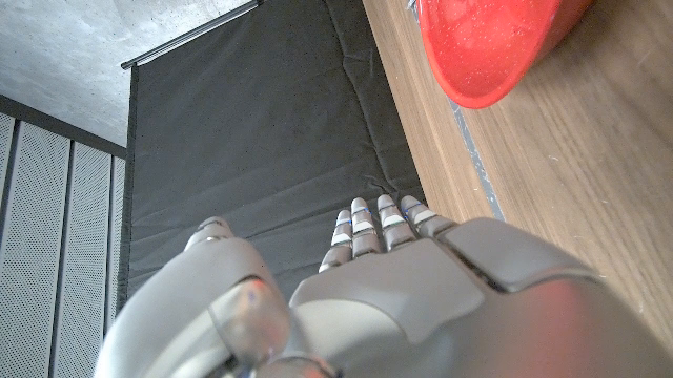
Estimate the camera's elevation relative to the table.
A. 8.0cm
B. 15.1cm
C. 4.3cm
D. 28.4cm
B
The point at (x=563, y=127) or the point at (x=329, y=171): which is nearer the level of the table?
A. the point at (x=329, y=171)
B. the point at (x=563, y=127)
B
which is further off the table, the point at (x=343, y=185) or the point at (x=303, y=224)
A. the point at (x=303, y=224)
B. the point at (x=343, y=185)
A
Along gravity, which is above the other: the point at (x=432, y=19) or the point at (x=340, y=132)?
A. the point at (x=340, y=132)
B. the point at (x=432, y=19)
A
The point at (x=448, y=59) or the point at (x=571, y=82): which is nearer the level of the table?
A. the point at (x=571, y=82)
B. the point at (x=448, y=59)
A
